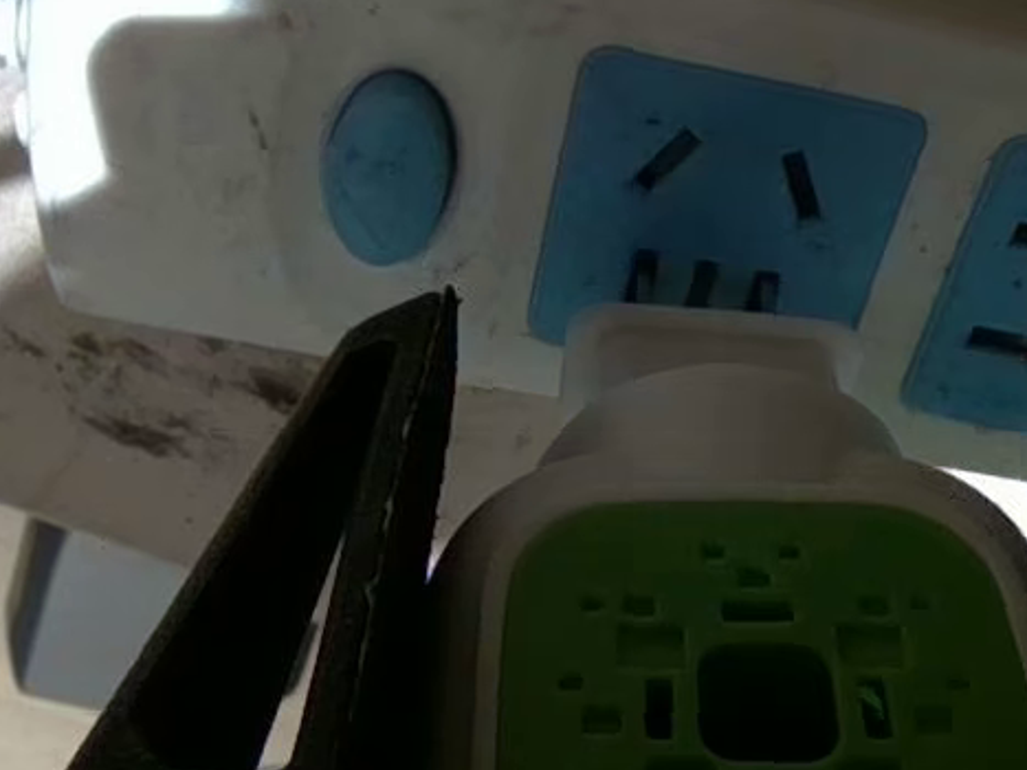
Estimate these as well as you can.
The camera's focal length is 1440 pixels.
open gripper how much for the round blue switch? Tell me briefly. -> Probably around 13 millimetres.
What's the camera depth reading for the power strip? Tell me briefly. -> Looks like 135 millimetres.
